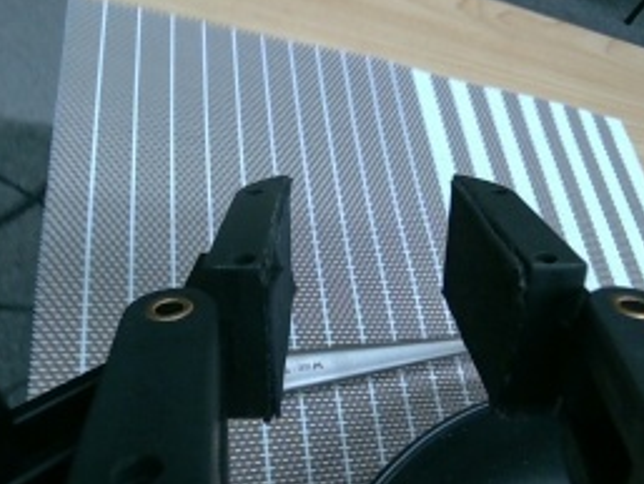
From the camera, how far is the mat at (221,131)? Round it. 21 cm
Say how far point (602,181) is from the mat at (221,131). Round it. 21 cm
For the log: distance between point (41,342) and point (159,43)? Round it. 12 cm
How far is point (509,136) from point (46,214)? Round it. 21 cm
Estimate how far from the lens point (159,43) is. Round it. 22 cm
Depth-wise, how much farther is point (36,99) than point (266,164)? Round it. 72 cm
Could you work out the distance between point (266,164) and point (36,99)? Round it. 88 cm
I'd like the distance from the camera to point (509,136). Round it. 28 cm
